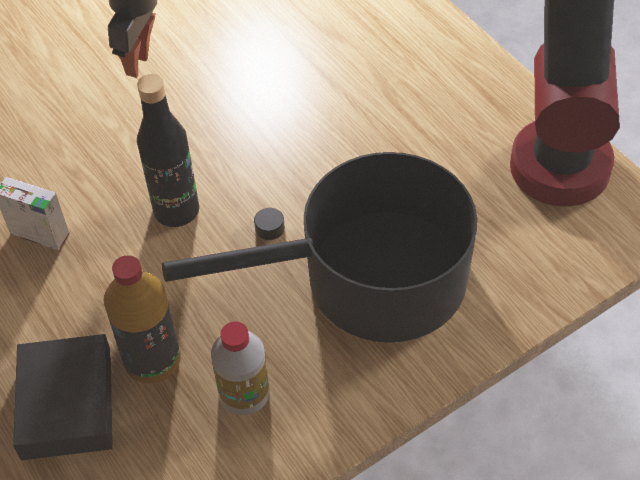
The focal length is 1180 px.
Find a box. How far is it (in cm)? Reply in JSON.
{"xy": [33, 213], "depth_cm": 143.7}
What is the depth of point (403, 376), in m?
1.37
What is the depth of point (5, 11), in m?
1.75
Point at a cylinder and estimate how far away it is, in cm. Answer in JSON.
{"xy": [269, 223], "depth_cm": 147.8}
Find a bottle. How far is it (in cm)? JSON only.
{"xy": [141, 322], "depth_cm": 126.7}
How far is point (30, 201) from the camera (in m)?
1.43
